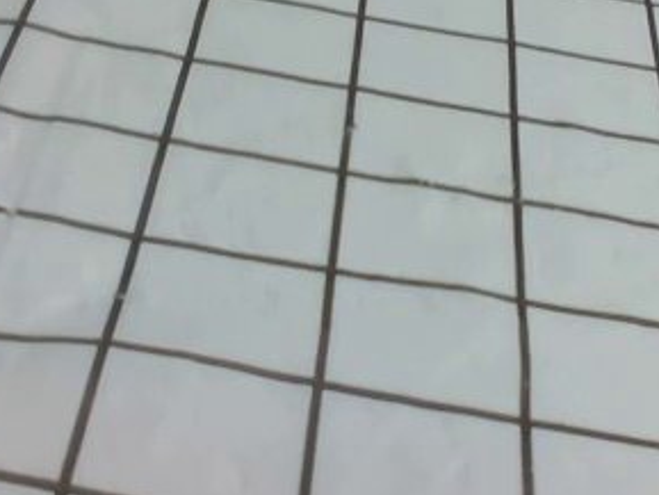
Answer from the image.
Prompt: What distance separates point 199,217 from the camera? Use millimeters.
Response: I'd say 336 millimeters.

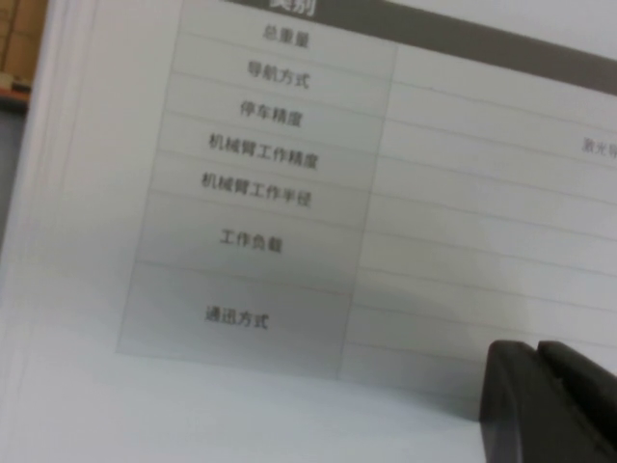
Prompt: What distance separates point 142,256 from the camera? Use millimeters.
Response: I'd say 123 millimeters.

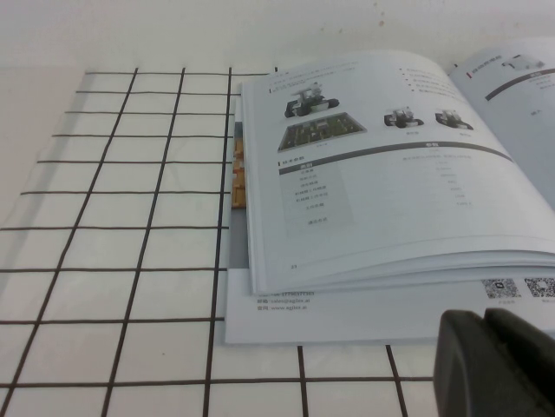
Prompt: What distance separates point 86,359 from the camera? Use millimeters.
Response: I'd say 296 millimeters.

